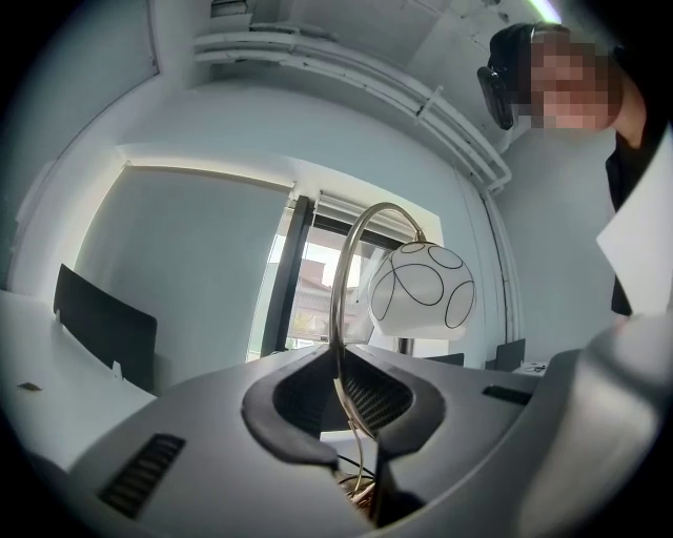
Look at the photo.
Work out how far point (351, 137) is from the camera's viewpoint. 79.7 centimeters
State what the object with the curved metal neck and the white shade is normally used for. Giving light.
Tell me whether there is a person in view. Yes, at the upper right.
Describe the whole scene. A wide-angle, fisheye view shows a white-walled room with pipes running along the upper walls and a window letting in daylight. A lamp with a curved metal neck and a white shade patterned with dark loops stands in the middle, behind the grey and black parts of the gripper. A person with a blurred face and dark headgear leans in from the right, and dark screen-like panels are visible around the room.
